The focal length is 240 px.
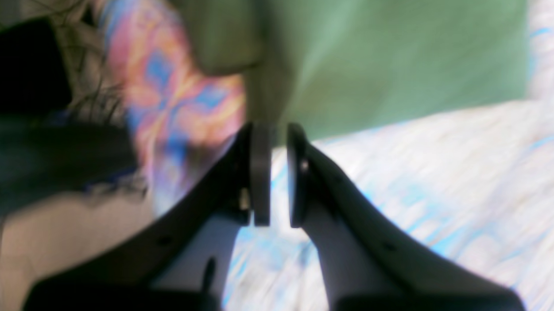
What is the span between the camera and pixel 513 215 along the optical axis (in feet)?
0.572

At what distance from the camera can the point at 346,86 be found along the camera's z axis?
14.9cm

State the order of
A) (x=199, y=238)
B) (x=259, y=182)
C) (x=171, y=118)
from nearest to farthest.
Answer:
(x=199, y=238) → (x=259, y=182) → (x=171, y=118)

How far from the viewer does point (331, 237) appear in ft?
0.246

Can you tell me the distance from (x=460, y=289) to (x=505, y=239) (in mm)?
187

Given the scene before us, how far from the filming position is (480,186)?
0.546 feet

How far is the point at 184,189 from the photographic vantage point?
0.486 feet

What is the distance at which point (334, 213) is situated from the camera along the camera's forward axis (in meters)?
0.071

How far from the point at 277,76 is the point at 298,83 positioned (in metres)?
0.013

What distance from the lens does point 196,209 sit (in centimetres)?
6.9

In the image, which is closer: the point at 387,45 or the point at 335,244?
the point at 335,244

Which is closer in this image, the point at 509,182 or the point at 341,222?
the point at 341,222

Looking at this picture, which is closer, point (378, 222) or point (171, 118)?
point (378, 222)

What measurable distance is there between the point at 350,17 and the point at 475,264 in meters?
0.190

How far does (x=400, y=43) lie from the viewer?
147 millimetres

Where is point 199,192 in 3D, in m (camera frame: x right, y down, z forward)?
(-0.024, 0.012, 0.076)

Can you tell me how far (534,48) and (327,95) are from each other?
0.459 ft

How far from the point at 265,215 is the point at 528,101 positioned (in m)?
0.194

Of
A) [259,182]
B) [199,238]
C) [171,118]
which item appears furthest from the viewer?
[171,118]

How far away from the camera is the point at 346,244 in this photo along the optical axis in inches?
2.56

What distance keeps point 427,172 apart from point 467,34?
89mm

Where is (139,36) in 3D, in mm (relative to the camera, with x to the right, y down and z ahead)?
(-78, -67, 135)

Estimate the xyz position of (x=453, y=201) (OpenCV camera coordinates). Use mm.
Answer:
(119, 31, 165)
